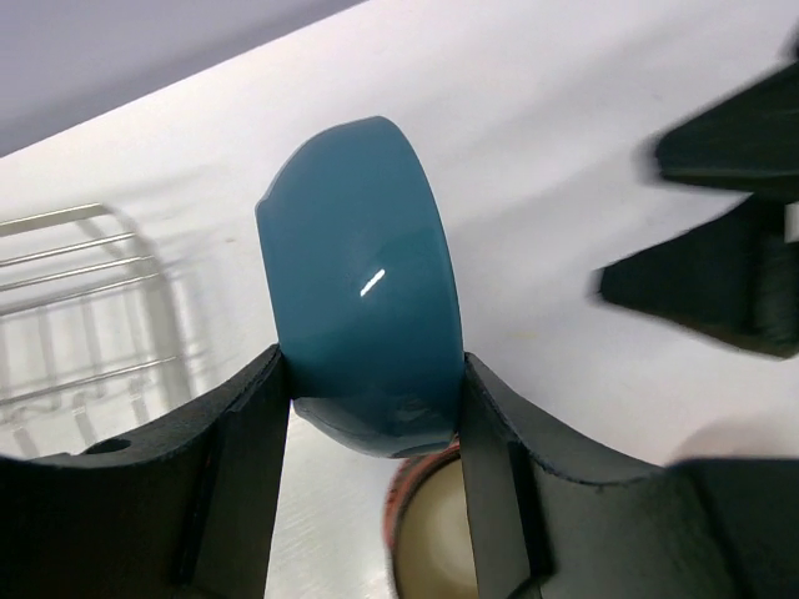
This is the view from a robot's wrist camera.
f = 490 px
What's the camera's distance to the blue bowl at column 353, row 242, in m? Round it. 0.12 m
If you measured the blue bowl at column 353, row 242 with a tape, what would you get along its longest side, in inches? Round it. 4 in
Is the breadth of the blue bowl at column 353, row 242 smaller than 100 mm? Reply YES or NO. YES
